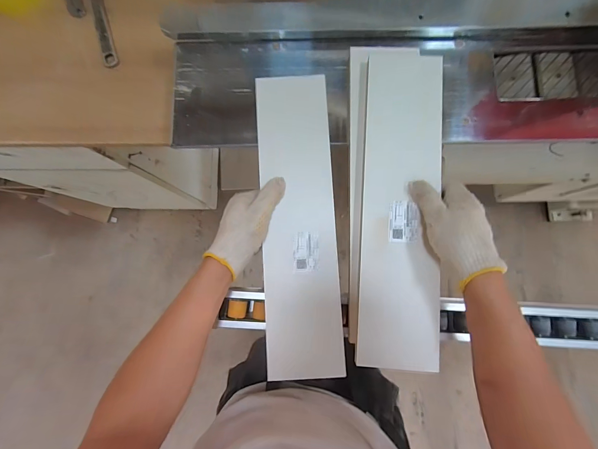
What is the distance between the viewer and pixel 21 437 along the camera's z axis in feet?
5.006

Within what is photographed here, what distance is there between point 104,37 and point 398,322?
28.66 inches

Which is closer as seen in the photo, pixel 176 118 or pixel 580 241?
pixel 176 118

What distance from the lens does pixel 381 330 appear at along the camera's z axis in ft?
1.385

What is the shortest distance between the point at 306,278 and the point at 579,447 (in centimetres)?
33.2

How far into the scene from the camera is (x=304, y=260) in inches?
17.80

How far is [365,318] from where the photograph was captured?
0.424 m

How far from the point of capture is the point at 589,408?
150.0 cm

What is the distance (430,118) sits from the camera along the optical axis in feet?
1.474

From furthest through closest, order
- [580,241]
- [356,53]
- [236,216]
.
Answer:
1. [580,241]
2. [356,53]
3. [236,216]

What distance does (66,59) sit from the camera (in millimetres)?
588

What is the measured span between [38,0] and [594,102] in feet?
3.463

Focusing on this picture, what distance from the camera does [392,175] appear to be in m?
0.446

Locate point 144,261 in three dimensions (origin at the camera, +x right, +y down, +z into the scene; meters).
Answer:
(-0.749, 0.182, 1.505)

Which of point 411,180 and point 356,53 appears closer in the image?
point 411,180

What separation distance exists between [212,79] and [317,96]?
6.96 inches

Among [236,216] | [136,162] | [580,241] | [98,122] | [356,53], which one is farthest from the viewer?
[580,241]

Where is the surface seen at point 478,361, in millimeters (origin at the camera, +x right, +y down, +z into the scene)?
(215, 164, 371)

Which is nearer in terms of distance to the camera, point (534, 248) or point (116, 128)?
point (116, 128)

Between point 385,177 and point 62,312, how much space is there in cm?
180.0

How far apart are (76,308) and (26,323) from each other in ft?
0.886

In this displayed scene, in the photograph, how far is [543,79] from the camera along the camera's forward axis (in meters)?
0.508

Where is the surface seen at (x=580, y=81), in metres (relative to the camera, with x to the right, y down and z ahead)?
(0.467, -0.238, 0.514)
